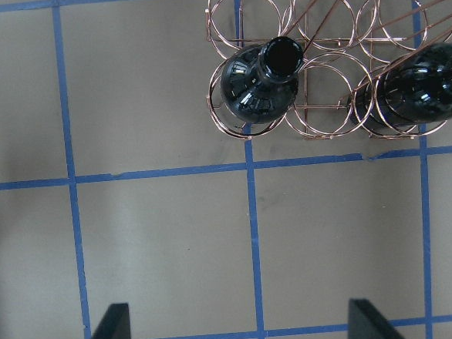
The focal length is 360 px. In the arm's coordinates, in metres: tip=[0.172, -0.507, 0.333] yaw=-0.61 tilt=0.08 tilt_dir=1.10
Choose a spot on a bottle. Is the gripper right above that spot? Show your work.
Bottle: at (278, 65)
Spot straight below the gripper: (222, 217)
Offset right in the picture ≈ 0.033 m
Offset up in the picture ≈ 0.129 m
Picture right, in the arm's axes = (cos(yaw), sin(yaw)) = (cos(-0.61), sin(-0.61)) = (0.820, -0.573)
Picture up, in the arm's axes = (-sin(yaw), cos(yaw)) = (0.573, 0.820)
Move = offset right × picture right + offset up × picture up = 0.033 × (0.820, -0.573) + 0.129 × (0.573, 0.820) = (0.101, 0.087) m
Target = tip + move = (0.172, -0.507) + (0.101, 0.087) = (0.273, -0.420) m
Length of the move = √(0.101² + 0.087²) = 0.133 m
Lined up (within 0.02 m)? 0.133 ≥ 0.02, so no
